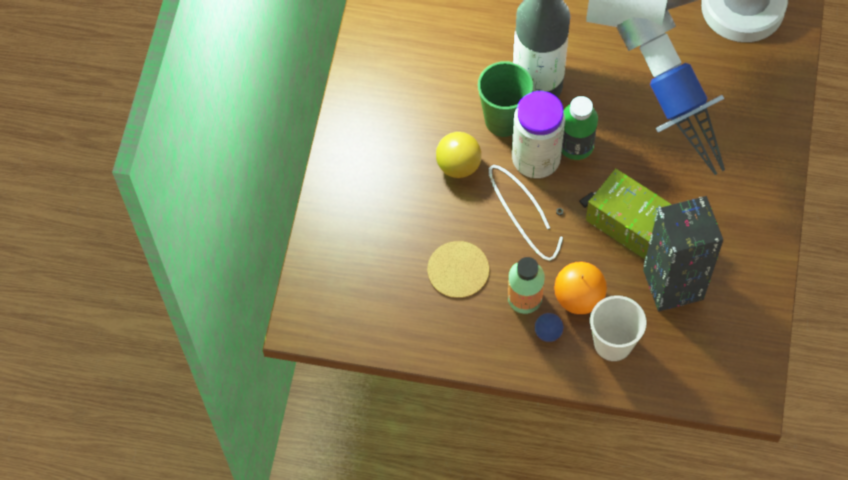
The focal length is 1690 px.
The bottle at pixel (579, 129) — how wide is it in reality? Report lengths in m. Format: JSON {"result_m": 0.05}
